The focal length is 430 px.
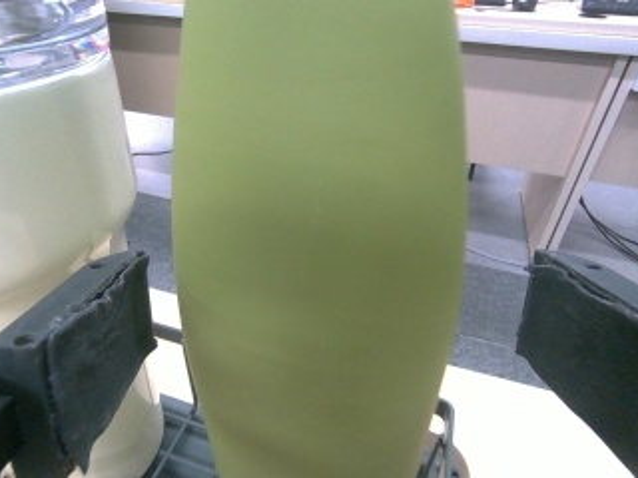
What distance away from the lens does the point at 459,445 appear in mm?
283

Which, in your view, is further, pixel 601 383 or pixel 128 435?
pixel 128 435

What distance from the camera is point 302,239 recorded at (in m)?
0.068

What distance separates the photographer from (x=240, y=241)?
0.242ft

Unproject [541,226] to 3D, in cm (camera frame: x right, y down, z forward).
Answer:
(77.0, -4.5, 154.9)

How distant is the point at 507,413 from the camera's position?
305 mm

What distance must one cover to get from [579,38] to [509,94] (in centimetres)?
20.2

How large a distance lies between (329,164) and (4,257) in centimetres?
8.8

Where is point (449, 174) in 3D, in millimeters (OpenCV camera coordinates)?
(24, -12, 81)

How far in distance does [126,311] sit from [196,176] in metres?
0.030

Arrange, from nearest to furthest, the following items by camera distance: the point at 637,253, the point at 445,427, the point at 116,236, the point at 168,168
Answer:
the point at 116,236 → the point at 445,427 → the point at 637,253 → the point at 168,168

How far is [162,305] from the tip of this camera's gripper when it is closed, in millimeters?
294

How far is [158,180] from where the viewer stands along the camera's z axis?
1.891 m

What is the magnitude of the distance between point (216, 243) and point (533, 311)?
0.068 metres

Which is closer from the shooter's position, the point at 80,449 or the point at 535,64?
the point at 80,449

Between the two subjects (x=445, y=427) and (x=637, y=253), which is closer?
(x=445, y=427)

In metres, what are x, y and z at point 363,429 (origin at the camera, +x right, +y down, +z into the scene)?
(0.009, 0.037, 0.085)

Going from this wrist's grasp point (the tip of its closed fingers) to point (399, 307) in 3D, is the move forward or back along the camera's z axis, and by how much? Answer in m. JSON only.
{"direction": "back", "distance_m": 0.034}

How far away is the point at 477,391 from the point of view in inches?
12.51

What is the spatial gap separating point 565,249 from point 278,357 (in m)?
1.771

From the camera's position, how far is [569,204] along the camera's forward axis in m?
1.415

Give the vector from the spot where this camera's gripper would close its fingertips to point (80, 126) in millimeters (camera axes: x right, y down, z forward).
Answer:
(-67, -37, 0)

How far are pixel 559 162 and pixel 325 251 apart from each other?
4.925 ft

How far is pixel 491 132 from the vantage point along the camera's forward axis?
134.3 centimetres

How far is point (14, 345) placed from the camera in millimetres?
58

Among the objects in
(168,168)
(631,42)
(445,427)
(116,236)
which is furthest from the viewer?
(168,168)

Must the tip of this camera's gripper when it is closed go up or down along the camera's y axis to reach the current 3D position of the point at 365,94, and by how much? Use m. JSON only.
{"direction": "up", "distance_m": 0.031}
